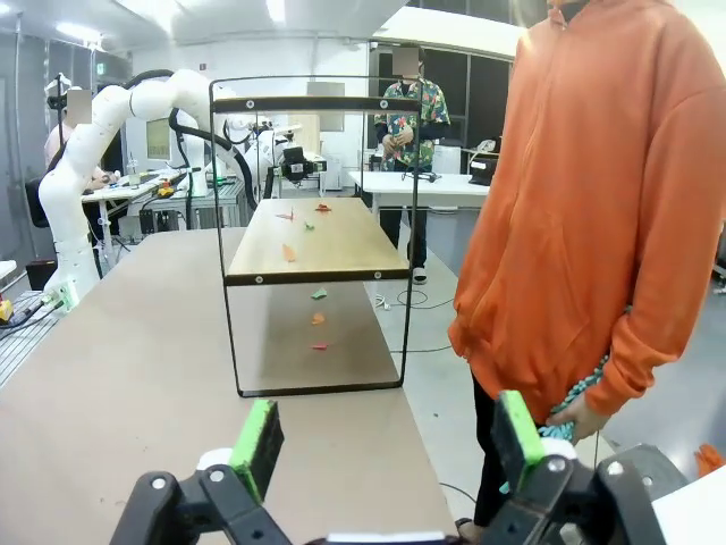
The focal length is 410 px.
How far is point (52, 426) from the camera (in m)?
0.423
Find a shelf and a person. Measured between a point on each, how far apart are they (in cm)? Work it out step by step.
Shelf: at (324, 250), depth ~ 48.5 cm
Person: at (613, 204), depth ~ 44.6 cm
Offset in the image plane ~ 36.7 cm
Depth offset = 48.5 - 44.6 = 3.9 cm
Distance = sqrt(offset in the image plane**2 + depth offset**2) = sqrt(36.7**2 + 3.9**2) = 36.9 cm
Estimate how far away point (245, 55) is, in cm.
421.1
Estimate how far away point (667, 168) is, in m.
0.365
